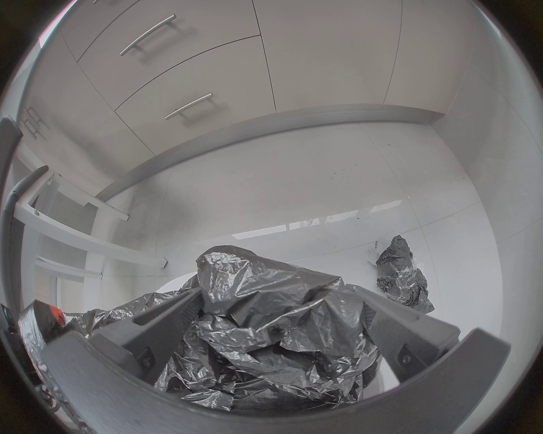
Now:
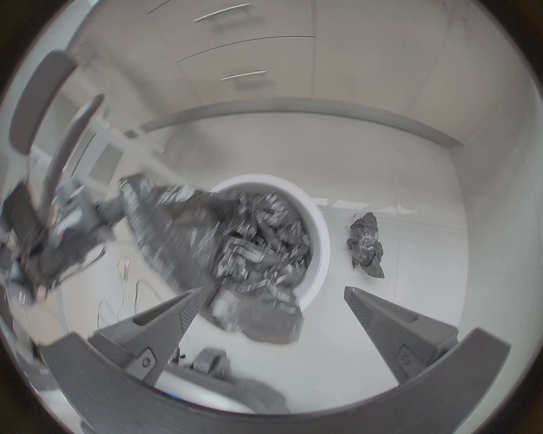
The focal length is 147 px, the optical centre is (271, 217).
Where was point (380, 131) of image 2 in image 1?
[362, 131]
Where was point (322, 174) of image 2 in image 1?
[317, 203]
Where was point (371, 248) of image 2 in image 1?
[413, 284]
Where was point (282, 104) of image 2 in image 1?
[244, 131]
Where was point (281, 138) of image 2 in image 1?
[253, 171]
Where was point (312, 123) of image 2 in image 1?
[284, 144]
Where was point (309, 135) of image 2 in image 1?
[285, 159]
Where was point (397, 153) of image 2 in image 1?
[389, 149]
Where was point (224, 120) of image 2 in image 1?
[185, 167]
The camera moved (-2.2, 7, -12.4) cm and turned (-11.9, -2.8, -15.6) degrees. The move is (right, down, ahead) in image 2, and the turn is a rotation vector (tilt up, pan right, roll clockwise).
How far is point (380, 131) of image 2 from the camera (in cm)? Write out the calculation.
In image 1: (362, 131)
Lens distortion: too large to triangulate
Depth by eye ≈ 49.0 cm
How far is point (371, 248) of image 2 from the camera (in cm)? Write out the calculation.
In image 1: (413, 284)
Lens distortion: too large to triangulate
Depth by eye ≈ 33.0 cm
